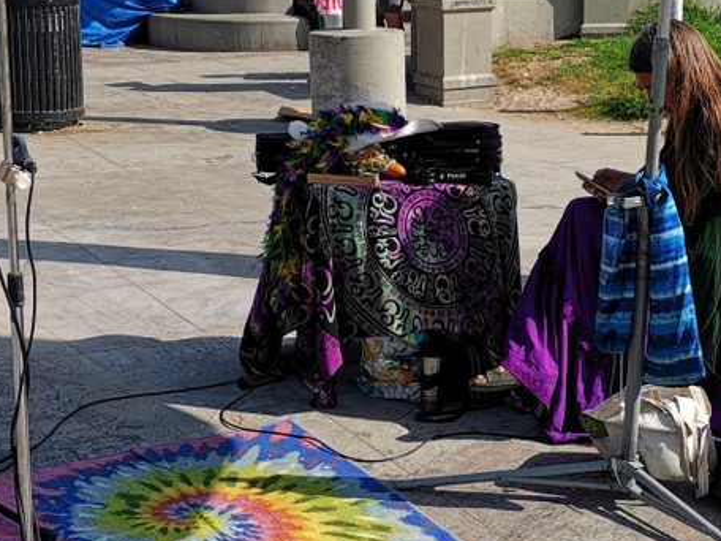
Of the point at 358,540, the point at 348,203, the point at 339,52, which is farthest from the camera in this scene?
the point at 339,52

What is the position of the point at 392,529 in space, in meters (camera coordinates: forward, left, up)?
(4.86, -0.11, -0.85)

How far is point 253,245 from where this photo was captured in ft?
27.0

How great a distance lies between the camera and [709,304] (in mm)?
5177

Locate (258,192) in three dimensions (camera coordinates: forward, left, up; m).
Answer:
(9.59, 0.65, 0.50)

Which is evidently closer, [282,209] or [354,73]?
[282,209]

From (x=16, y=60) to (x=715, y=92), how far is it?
717 cm

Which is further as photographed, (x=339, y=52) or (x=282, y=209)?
(x=339, y=52)

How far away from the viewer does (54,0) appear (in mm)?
10941

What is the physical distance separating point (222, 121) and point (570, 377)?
278 inches

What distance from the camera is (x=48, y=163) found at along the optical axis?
10380mm

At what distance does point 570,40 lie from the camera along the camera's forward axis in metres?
15.9

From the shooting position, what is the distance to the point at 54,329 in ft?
22.3

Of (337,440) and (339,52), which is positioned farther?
(339,52)

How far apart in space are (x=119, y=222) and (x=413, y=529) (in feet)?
14.2

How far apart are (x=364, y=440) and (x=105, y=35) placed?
39.0 ft

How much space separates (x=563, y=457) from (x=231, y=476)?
3.95ft

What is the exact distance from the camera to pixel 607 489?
507 centimetres

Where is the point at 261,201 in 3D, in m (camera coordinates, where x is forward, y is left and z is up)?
(9.35, 0.61, 0.43)

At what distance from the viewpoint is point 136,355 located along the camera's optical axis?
6487 mm

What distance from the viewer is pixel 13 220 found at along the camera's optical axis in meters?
3.62

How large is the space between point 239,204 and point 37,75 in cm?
275

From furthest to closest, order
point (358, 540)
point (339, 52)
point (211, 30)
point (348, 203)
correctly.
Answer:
point (211, 30) → point (339, 52) → point (348, 203) → point (358, 540)
